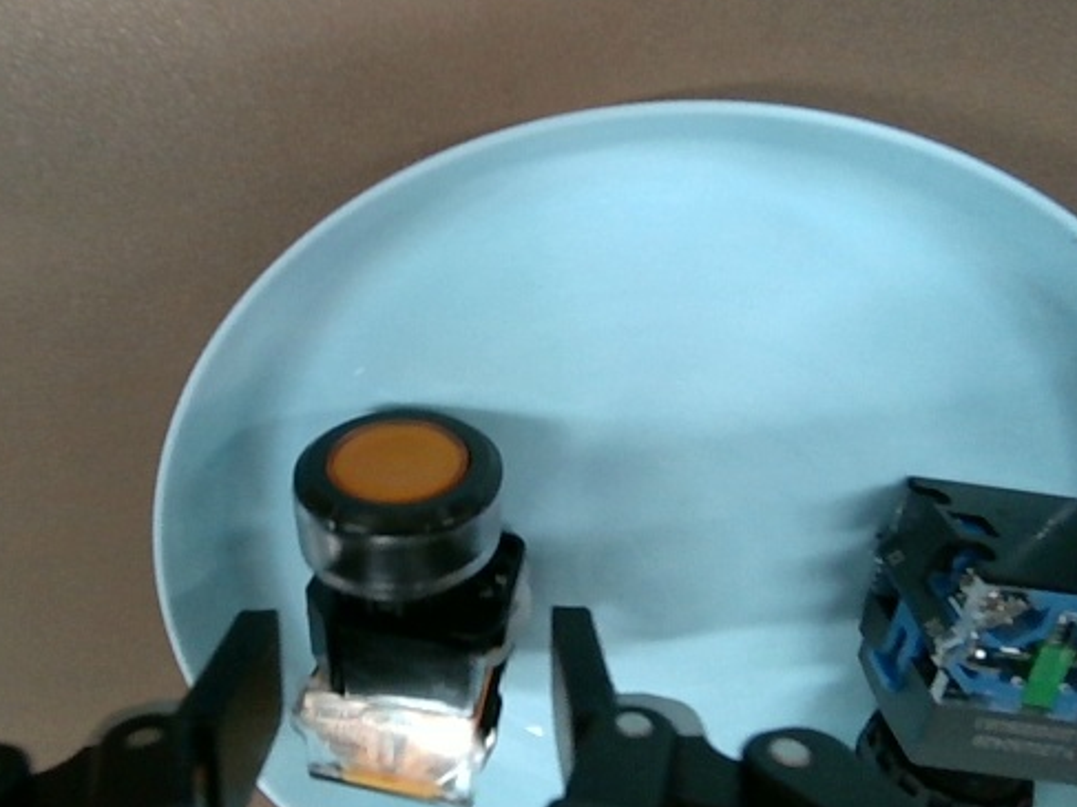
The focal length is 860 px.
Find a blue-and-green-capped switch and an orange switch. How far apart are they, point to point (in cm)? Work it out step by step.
Blue-and-green-capped switch: at (1018, 651), depth ≈ 13.1 cm
Orange switch: at (396, 611), depth ≈ 14.4 cm
Offset across the image ≈ 9.7 cm
Depth offset = 14.4 - 13.1 = 1.3 cm
Distance = √(offset across the image² + depth offset²) = √(9.7² + 1.3²) = 9.8 cm
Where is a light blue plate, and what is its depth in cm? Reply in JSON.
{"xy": [706, 346], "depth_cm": 14.5}
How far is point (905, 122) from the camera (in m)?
0.131
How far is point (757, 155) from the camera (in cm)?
12.6
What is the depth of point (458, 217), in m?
0.139
